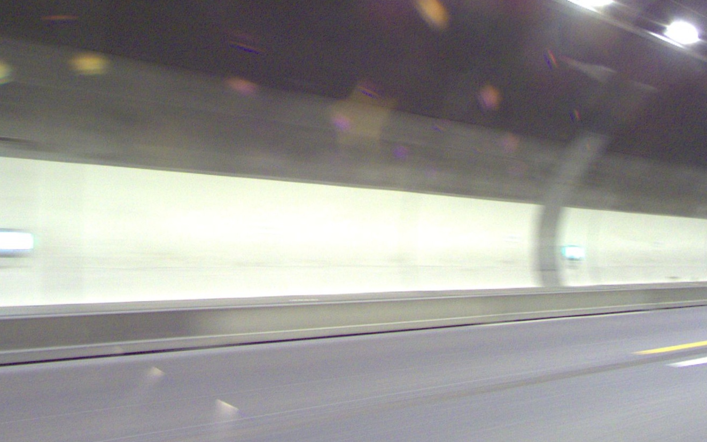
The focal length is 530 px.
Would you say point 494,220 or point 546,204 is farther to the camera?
point 546,204

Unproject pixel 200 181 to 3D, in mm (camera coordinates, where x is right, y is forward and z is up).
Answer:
(-3732, 12605, 914)

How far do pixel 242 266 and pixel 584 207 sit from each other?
14710mm

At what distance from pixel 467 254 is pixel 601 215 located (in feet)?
25.6

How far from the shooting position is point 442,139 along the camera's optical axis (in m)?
16.1

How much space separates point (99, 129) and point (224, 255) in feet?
13.5

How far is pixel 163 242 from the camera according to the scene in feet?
39.9

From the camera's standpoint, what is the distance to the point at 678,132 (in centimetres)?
2186

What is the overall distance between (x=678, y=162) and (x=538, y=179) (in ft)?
26.2

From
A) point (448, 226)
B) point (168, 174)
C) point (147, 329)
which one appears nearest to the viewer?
point (147, 329)

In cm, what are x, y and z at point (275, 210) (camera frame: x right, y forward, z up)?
(-210, 1393, 28)

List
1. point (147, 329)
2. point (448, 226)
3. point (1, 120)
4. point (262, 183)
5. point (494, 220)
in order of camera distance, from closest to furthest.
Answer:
1. point (147, 329)
2. point (1, 120)
3. point (262, 183)
4. point (448, 226)
5. point (494, 220)

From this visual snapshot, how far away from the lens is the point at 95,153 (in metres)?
11.1

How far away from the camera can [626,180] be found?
74.1 ft

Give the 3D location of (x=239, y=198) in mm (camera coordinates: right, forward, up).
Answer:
(-2912, 13266, 564)

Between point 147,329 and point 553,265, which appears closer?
point 147,329

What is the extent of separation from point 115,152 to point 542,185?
1485cm

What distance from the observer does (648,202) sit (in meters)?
24.3

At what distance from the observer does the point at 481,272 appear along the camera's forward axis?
1854 centimetres

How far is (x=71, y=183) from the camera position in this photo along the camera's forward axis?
431 inches

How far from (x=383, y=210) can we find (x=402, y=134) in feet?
7.42

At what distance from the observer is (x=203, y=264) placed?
41.7ft

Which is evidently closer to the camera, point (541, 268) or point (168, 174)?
point (168, 174)
